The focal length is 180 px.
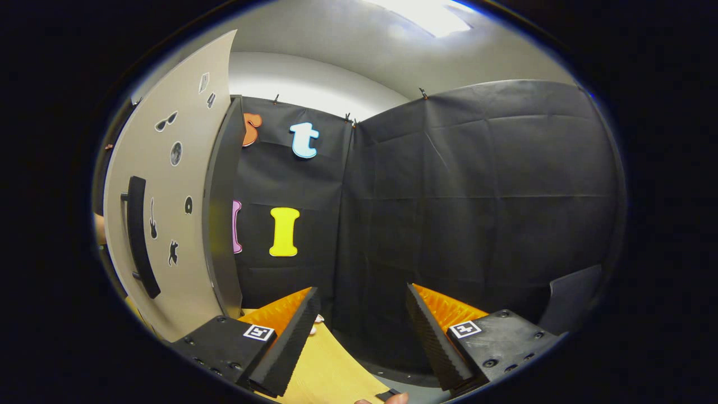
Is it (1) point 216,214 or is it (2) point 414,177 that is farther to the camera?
(2) point 414,177

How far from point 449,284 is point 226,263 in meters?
0.824

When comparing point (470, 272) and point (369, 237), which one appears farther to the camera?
point (369, 237)

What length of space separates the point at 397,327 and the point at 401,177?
2.962ft

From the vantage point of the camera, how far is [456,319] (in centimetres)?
7.6

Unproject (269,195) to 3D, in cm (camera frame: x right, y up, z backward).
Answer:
(-51.8, 7.0, -93.4)

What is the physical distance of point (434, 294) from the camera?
0.375 ft

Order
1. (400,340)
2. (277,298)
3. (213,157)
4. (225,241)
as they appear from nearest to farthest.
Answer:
(213,157), (225,241), (400,340), (277,298)

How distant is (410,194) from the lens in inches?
31.46

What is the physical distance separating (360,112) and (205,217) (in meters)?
1.607

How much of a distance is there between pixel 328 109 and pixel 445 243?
4.370ft

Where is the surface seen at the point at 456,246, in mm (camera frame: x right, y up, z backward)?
(362, -171, -588)

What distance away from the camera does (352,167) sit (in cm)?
121.9

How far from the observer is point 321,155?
1163 mm

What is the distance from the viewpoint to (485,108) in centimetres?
49.7

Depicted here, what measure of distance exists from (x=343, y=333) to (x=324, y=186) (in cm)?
132.7

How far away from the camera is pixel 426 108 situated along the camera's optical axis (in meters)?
0.741

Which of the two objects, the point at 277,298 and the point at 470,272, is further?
the point at 277,298

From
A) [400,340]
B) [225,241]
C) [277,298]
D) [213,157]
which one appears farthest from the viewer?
[277,298]

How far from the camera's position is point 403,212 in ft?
2.709

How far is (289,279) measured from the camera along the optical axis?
1001mm

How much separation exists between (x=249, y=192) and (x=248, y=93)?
2.401 feet

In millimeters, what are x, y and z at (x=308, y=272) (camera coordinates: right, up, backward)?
(-345, -504, -1100)
